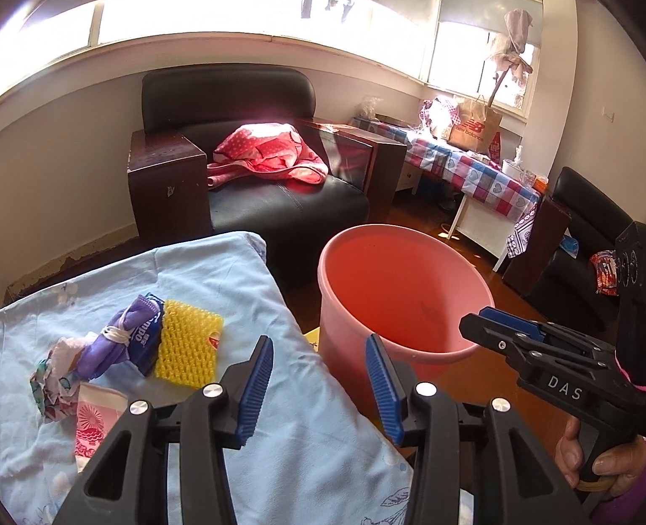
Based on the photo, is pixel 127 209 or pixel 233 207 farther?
pixel 127 209

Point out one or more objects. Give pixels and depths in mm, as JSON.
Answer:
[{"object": "pink bucket", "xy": [408, 294], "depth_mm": 414}, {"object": "purple wrapper", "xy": [125, 336], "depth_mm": 164}, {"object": "red-pink cloth", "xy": [273, 155], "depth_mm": 875}, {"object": "checked cover", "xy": [462, 163], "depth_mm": 1203}, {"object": "black armchair", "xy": [256, 193], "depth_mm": 759}, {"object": "light blue cloth", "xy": [222, 286], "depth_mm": 281}]

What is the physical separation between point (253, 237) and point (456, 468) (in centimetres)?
36.8

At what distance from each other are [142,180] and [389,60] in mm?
1926

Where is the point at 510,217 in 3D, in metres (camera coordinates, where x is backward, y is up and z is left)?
(-1.099, 0.250, -0.987)

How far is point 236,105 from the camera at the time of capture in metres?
0.892

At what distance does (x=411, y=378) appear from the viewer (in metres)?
0.084

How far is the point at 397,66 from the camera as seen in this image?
1.554m

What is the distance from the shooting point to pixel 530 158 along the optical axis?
3.921ft

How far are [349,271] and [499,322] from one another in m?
0.230

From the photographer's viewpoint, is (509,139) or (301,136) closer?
(301,136)

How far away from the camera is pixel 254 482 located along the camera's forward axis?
0.134 meters

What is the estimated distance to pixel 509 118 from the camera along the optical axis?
1363 millimetres

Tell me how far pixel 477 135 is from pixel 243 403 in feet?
6.082

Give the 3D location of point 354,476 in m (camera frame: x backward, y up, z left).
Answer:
(-0.142, -0.157, -0.024)

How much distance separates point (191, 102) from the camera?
0.772 meters

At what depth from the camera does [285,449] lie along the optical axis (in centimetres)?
15.9

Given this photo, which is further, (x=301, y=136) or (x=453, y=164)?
(x=453, y=164)
